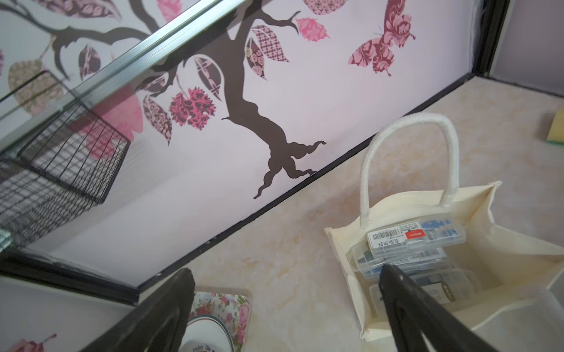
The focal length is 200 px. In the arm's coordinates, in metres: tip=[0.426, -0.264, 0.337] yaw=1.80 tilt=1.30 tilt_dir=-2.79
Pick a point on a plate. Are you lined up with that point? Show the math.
Plate: pixel (206, 336)
Where the gripper would land if lowered vertically: below the image
Error right in the image ≈ -0.299 m
Error up in the image ≈ 0.033 m
Image right, in the arm's axes = (cos(yaw), sin(yaw)) = (cos(1.80), sin(1.80)) = (-0.227, 0.974)
Image up, in the arm's axes = (-sin(yaw), cos(yaw)) = (-0.974, -0.227)
Move = error right × image right + error up × image up = -0.299 × (-0.227, 0.974) + 0.033 × (-0.974, -0.227) = (0.036, -0.299) m
New position = tip + move = (0.426, -0.264) + (0.036, -0.299) = (0.462, -0.563) m
Distance to move = √(0.036² + (-0.299)²) = 0.301 m
Lined up (within 0.02 m)? 0.301 ≥ 0.02, so no
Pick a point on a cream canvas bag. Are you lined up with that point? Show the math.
Cream canvas bag: pixel (515, 263)
Where the gripper would land if lowered vertically: below the image
Error right in the image ≈ 0.197 m
Error up in the image ≈ 0.059 m
Image right, in the arm's axes = (cos(yaw), sin(yaw)) = (cos(1.80), sin(1.80)) = (-0.227, 0.974)
Image up, in the arm's axes = (-sin(yaw), cos(yaw)) = (-0.974, -0.227)
Move = error right × image right + error up × image up = 0.197 × (-0.227, 0.974) + 0.059 × (-0.974, -0.227) = (-0.102, 0.178) m
New position = tip + move = (0.426, -0.264) + (-0.102, 0.178) = (0.324, -0.086) m
Distance to move = √((-0.102)² + 0.178²) = 0.205 m
Lined up (within 0.02 m)? 0.205 ≥ 0.02, so no
